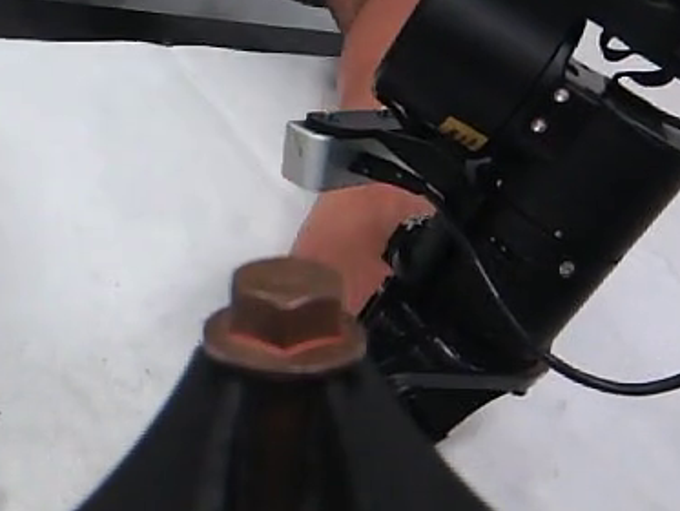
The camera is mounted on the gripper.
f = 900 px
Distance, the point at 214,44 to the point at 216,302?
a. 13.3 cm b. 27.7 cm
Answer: b.
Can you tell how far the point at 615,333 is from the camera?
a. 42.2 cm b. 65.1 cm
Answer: b.
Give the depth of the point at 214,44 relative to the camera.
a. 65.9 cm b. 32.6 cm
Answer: a.
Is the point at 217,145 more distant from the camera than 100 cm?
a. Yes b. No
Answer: b.
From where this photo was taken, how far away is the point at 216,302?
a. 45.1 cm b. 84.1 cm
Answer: a.
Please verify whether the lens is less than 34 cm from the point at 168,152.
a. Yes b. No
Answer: b.
